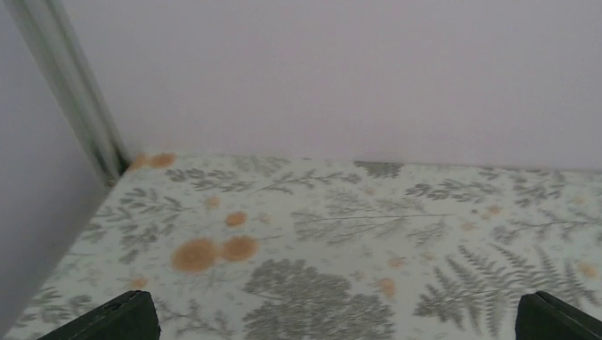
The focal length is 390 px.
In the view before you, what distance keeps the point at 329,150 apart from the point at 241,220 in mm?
134

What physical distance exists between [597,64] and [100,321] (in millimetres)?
438

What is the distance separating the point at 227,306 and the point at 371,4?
0.949 ft

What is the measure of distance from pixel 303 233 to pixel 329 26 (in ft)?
0.65

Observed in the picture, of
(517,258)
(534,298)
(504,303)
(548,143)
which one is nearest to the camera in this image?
(534,298)

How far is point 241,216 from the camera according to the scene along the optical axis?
1.310 feet

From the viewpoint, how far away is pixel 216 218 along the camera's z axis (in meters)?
0.40

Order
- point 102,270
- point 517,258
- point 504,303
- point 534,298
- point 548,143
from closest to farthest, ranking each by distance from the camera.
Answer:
1. point 534,298
2. point 504,303
3. point 517,258
4. point 102,270
5. point 548,143

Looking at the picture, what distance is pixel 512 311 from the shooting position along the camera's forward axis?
0.984 ft

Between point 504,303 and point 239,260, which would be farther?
point 239,260

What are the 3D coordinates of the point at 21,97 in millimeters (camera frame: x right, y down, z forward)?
(-254, -66, 369)

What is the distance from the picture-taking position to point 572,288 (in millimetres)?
311

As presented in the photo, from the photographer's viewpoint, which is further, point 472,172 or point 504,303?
point 472,172

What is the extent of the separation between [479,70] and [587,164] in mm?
187

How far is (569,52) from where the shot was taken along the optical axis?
1.122 ft

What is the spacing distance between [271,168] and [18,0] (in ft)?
0.91

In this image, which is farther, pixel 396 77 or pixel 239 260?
pixel 396 77

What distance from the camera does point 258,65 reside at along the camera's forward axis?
398 mm

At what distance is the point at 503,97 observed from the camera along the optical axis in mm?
381

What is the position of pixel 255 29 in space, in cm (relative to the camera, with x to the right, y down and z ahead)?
(-4.3, -13.4, 37.2)

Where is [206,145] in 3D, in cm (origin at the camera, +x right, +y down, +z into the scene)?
(-11.4, -3.0, 47.7)

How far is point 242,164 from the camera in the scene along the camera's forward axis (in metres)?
0.47

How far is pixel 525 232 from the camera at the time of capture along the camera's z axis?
14.17 inches
